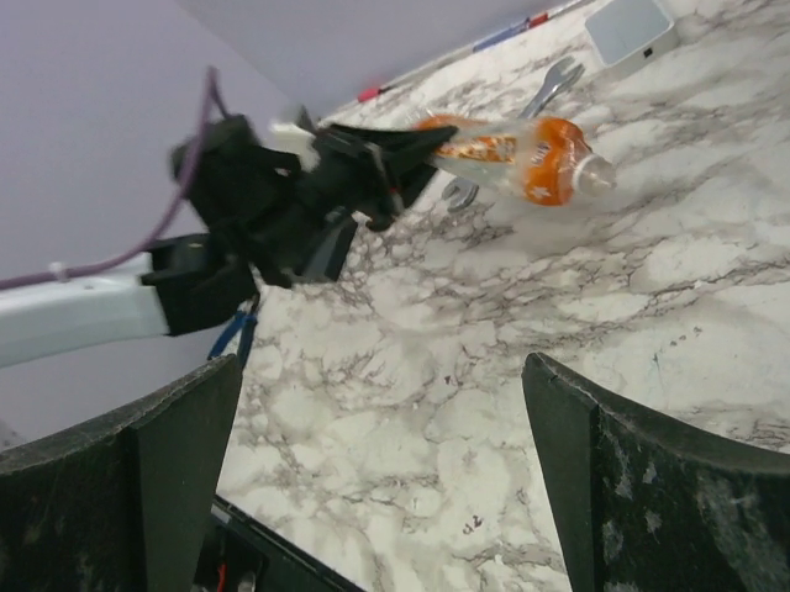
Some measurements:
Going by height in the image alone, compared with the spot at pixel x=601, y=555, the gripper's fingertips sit higher.
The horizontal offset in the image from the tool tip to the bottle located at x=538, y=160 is 5 in to the right.
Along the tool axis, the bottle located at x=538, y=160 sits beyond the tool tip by 10 in.
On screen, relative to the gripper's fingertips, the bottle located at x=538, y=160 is higher.
